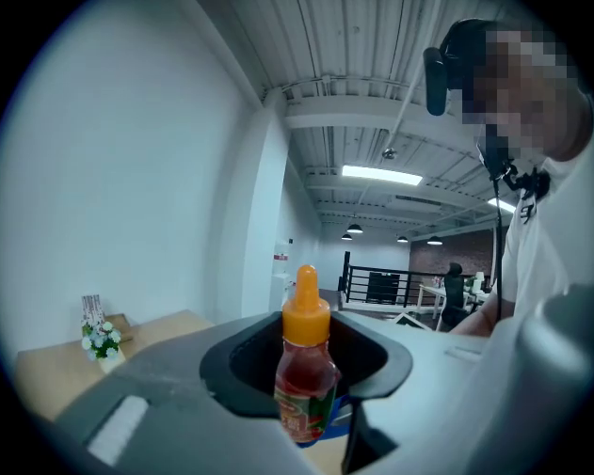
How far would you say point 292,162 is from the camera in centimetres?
216.8

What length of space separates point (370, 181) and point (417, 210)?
6.089 ft

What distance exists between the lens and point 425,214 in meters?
3.570

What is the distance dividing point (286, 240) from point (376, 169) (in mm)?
1846

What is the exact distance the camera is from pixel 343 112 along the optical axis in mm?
1137

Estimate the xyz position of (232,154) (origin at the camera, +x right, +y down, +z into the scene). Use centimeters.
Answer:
(-54.5, -69.7, 104.2)

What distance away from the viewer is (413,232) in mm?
4286

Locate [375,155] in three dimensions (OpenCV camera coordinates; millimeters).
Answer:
(1337, -1417, 2071)

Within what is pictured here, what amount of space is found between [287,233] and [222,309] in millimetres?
1807

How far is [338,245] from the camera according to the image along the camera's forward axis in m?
4.531

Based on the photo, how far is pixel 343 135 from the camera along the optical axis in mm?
1834

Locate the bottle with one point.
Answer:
(303, 378)

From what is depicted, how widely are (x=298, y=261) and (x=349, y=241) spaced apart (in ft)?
6.813

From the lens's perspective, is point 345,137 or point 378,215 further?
point 378,215

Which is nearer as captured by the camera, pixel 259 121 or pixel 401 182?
pixel 259 121

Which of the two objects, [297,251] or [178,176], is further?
[297,251]

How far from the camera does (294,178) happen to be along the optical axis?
259.2 centimetres

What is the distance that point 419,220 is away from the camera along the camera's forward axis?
11.911ft
